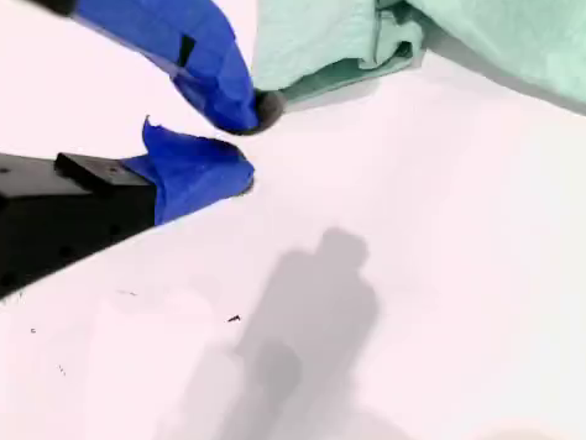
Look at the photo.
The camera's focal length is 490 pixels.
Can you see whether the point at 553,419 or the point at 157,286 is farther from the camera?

The point at 157,286

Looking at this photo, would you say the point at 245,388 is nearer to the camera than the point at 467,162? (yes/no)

No

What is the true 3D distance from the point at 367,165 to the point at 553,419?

8.9 centimetres

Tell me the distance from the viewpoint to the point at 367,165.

16.3 centimetres

